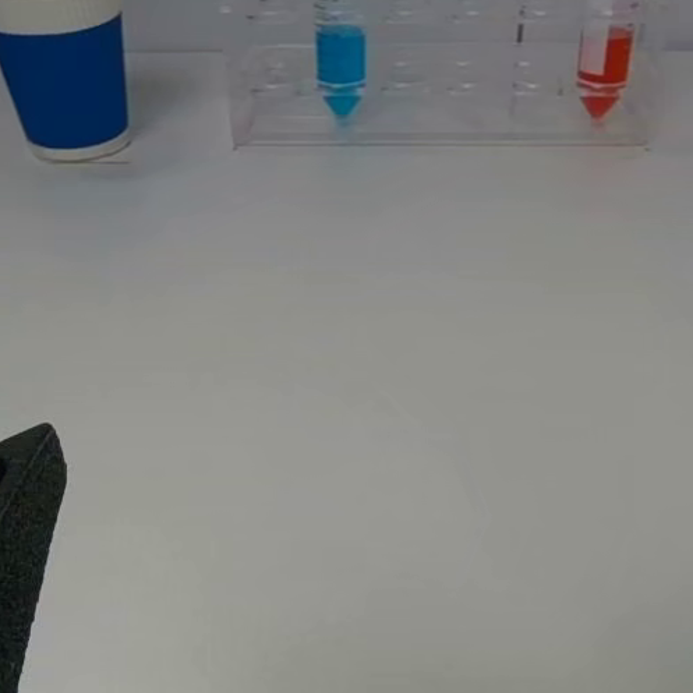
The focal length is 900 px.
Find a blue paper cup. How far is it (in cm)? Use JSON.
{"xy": [78, 41], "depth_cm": 47.4}
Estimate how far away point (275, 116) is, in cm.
54.4
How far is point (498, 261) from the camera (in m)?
0.43
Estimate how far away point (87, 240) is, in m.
0.45
